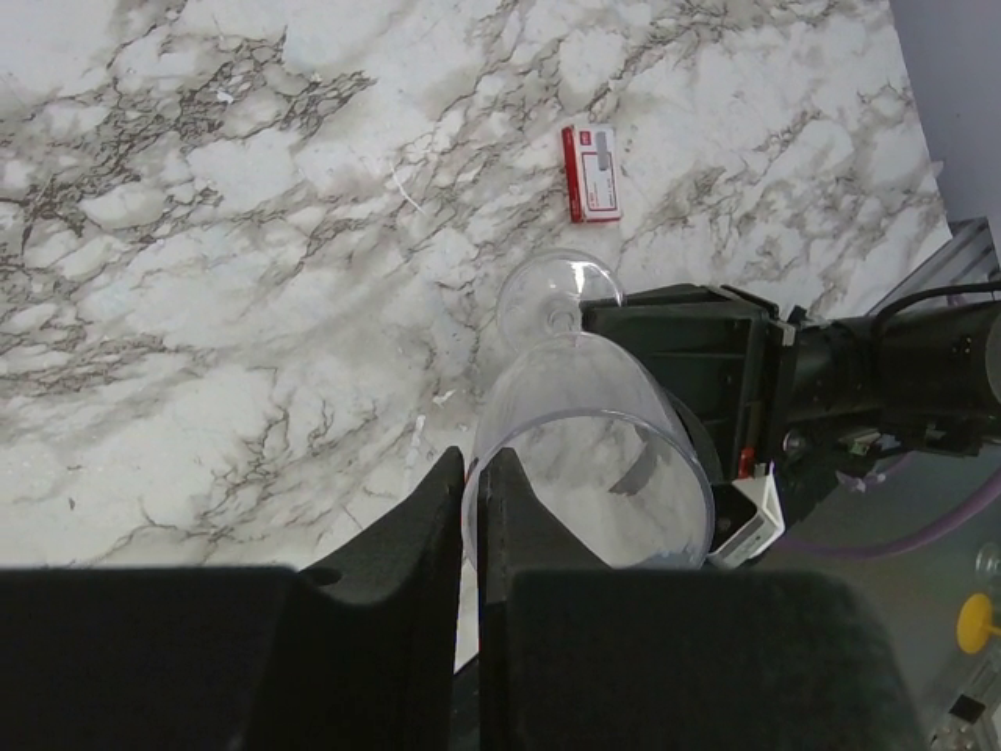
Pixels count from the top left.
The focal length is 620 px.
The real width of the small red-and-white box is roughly 4 cm.
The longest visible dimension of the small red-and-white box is 7 cm.
